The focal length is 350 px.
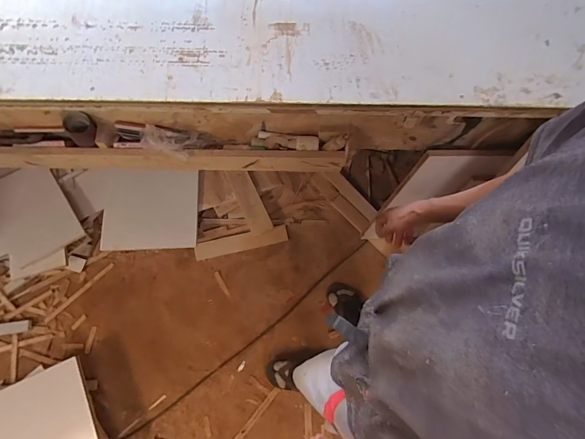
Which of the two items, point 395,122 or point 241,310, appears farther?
point 241,310

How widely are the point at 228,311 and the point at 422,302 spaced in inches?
40.62

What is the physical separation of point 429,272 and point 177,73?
0.544m

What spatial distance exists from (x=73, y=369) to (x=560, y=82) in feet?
4.806

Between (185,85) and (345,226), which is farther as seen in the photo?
(345,226)

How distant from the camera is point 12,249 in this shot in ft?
4.083

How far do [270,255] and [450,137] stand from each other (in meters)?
0.758

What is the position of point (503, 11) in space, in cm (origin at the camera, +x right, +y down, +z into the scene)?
(41.9, -41.3, 68.8)

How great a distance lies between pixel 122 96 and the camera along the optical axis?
1.989 ft

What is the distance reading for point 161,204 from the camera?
1266mm

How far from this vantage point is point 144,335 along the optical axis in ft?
4.025

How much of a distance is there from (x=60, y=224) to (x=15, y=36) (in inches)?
30.84

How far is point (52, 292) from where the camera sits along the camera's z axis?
125.7cm

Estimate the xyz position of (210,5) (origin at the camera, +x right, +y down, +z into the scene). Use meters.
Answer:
(-0.158, -0.411, 0.663)

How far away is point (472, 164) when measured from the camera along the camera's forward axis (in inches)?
34.73

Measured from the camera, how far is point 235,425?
3.869 feet

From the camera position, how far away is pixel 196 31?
64.8 cm

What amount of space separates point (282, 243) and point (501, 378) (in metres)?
1.148

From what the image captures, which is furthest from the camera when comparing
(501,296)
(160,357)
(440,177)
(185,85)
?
(160,357)

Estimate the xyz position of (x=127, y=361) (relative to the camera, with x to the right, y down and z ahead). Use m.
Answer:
(-0.575, 0.494, 1.205)

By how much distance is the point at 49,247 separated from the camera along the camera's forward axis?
1258 mm

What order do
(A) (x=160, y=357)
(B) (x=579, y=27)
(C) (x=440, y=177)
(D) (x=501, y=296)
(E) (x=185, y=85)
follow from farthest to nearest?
1. (A) (x=160, y=357)
2. (C) (x=440, y=177)
3. (B) (x=579, y=27)
4. (E) (x=185, y=85)
5. (D) (x=501, y=296)
